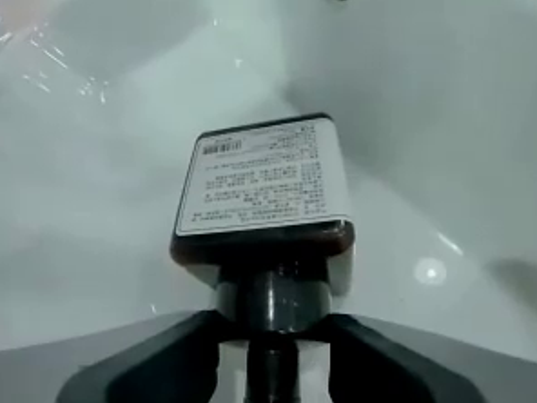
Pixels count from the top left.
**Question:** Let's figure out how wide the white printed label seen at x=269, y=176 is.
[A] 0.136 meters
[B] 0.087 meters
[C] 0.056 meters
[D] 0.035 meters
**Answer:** [C] 0.056 meters

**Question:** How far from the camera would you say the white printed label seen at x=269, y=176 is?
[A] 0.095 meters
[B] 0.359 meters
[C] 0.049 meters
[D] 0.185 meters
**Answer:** [A] 0.095 meters

